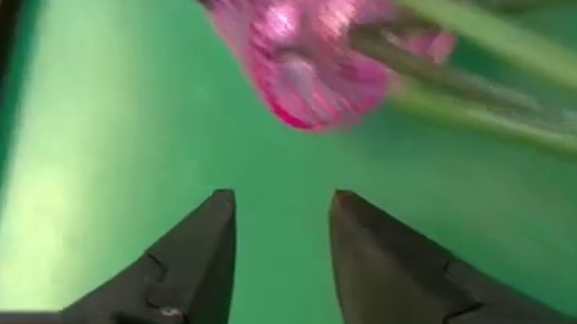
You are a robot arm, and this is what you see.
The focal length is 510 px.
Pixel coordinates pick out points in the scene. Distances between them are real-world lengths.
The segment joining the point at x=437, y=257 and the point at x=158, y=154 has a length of 13.9 cm.
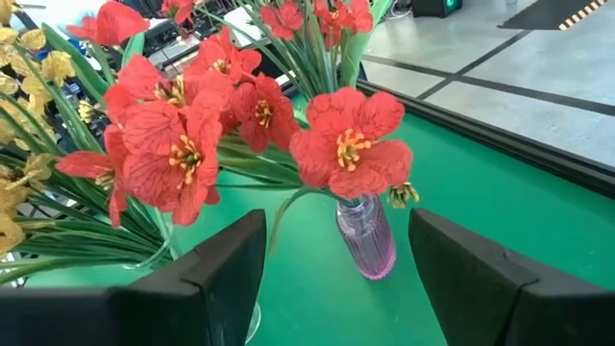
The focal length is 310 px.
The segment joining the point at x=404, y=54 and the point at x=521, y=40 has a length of 86.4 cm.
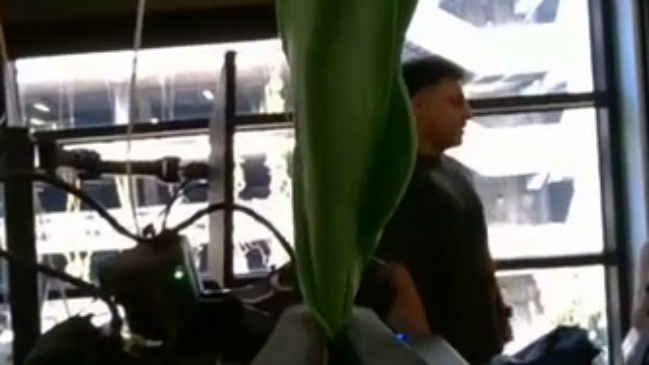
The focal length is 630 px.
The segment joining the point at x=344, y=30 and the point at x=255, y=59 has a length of 322.2 cm.
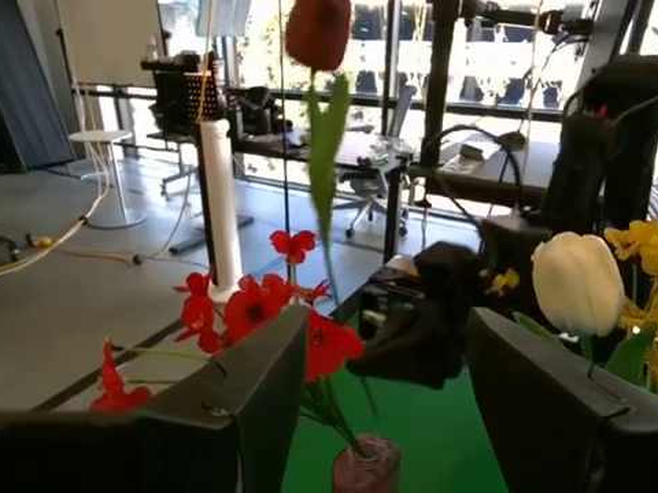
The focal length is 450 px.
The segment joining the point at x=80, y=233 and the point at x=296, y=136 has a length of 175.5 cm.
